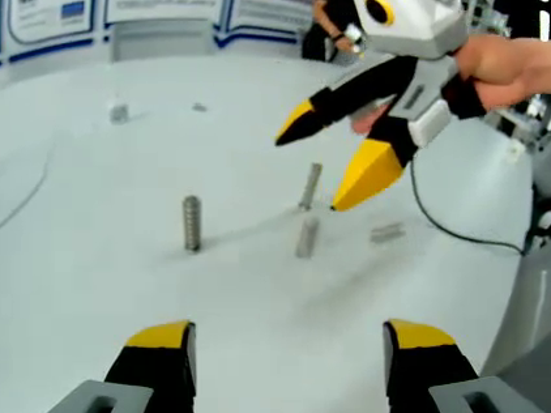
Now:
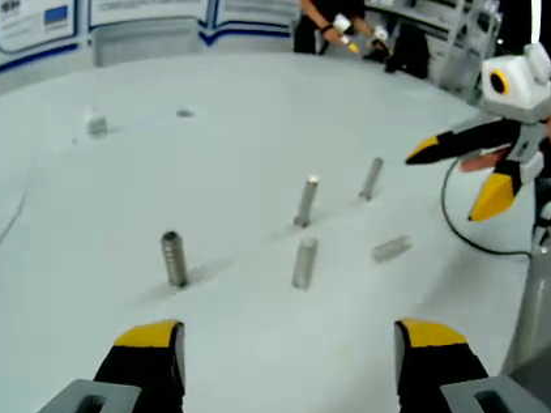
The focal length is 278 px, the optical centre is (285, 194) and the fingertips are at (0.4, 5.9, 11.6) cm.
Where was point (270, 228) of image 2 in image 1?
[277, 207]
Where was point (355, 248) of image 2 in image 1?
[355, 230]
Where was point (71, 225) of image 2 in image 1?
[91, 196]
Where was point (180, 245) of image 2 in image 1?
[200, 210]
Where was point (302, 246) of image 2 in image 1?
[305, 225]
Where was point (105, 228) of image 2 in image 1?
[124, 199]
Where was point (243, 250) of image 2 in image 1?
[252, 225]
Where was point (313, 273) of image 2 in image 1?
[314, 251]
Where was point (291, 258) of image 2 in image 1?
[295, 236]
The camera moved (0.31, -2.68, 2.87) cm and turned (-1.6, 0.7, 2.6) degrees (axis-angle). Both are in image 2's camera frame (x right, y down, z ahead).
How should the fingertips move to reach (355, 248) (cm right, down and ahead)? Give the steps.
Match in image 1: (355, 230)
Lens distortion: small
With the camera's turn undone = (355, 230) rotated by (1.6, -0.7, -2.6) degrees = (353, 219)
Parallax in y = 219 − 248 = -29 px
Pixels from centre = 219 − 194 = 25 px
Depth = (focal length × move down − pixels from centre × move ahead) ÷ parallax = (278 × (-2.68) − 25 × 2.87) ÷ (-29) = (-745.04 − 71.75) ÷ (-29) = -816.79 ÷ (-29) = 28.2 cm
Right of the camera ≈ 7.4 cm
Down from the camera ≈ 5.7 cm
From the fingertips = (right, down, depth) − fingertips = (7.4, 5.7, 28.2) − (0.4, 5.9, 11.6) = (7.0, -0.2, 16.6) cm
Is that point where the fingertips would close? no
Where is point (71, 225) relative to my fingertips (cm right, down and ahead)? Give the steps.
Match in image 1: (91, 196)
Lens distortion: too large to triangulate
Depth by eye ≈ 22.8 cm
Right of the camera ≈ -22.7 cm
Down from the camera ≈ 3.2 cm
From the fingertips = (right, down, depth) − fingertips = (-22.7, 3.2, 22.8) − (0.4, 5.9, 11.6) = (-23.1, -2.7, 11.2) cm
Is that point where the fingertips would close? no
